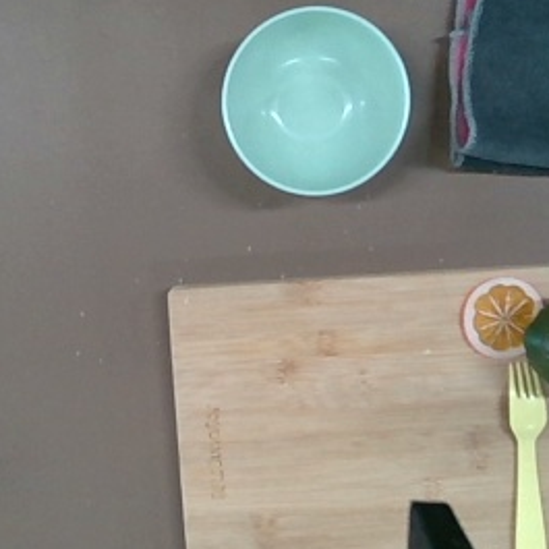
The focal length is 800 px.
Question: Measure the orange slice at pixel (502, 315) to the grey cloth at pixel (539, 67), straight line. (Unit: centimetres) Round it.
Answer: Best guess: 17 cm.

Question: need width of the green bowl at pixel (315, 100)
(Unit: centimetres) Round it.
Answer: I'd estimate 12 cm.

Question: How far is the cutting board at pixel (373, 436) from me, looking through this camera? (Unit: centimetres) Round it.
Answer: It's 57 cm away.

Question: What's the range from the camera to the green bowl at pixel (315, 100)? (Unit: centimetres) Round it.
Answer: Around 55 cm.

